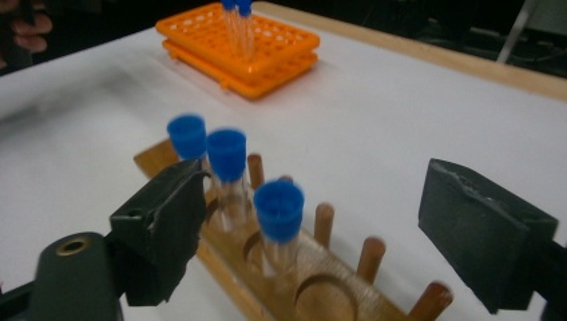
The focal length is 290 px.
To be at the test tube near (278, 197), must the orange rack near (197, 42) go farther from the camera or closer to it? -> Closer.
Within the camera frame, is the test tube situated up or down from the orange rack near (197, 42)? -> Down.
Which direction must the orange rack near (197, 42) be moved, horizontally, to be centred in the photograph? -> Right.
